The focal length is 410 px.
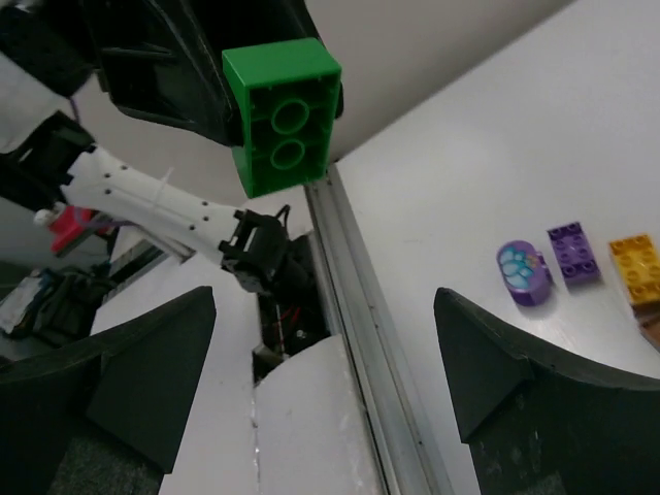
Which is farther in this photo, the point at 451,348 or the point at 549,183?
the point at 549,183

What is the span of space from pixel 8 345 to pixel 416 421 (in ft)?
8.987

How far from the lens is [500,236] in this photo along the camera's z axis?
1.537 ft

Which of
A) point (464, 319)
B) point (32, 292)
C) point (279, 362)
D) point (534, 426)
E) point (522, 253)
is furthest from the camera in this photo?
point (32, 292)

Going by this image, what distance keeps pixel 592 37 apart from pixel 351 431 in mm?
618

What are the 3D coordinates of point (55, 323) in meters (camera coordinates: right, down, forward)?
(-1.734, 0.481, 2.443)

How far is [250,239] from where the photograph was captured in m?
0.495

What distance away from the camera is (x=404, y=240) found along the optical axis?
548 mm

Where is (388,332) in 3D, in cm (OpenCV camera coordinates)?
(5.8, 10.5, 48.1)

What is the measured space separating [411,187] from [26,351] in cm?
271.3

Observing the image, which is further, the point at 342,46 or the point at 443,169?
the point at 342,46

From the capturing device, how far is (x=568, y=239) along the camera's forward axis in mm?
401

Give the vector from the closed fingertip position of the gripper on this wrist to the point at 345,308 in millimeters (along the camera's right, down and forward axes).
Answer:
(15, 66, 391)

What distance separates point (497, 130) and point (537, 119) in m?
0.052

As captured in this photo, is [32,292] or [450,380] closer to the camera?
[450,380]

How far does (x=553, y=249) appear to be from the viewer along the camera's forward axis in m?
0.406

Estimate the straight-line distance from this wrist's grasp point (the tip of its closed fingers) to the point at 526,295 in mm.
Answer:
305

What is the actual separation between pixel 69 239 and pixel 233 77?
1429mm

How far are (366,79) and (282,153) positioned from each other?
625 millimetres

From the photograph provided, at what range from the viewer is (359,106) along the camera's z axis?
0.738 metres

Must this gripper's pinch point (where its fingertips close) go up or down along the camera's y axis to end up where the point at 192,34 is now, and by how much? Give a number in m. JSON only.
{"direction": "up", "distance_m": 0.085}

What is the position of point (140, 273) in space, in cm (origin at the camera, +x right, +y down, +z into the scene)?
(-46.0, 6.8, 93.3)

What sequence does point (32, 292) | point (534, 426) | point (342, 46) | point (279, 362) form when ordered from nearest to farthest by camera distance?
point (534, 426), point (279, 362), point (342, 46), point (32, 292)

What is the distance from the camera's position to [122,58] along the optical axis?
157mm

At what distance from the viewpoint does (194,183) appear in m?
0.781

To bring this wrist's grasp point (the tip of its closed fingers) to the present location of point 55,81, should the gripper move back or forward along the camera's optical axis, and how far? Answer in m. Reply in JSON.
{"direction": "forward", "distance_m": 0.137}

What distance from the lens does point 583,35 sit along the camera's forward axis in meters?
0.580
